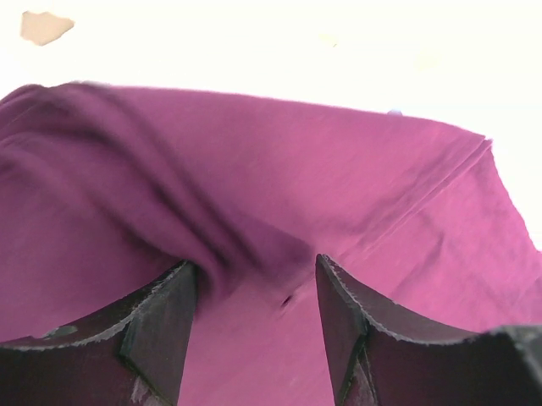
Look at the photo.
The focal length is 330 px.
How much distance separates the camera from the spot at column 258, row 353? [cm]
18.2 cm
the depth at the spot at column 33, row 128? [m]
0.121 m
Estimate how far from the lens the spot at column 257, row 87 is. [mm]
154 mm
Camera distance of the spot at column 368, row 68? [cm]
17.4 cm
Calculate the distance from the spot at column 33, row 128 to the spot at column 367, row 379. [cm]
13.8 cm
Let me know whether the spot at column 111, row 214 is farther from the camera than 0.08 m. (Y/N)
Y
